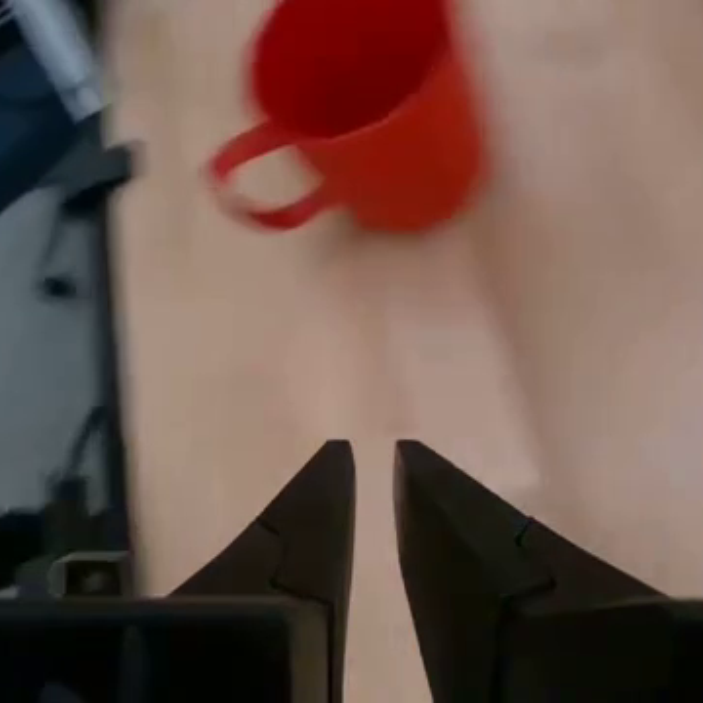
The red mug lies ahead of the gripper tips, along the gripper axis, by 22.6 centimeters.
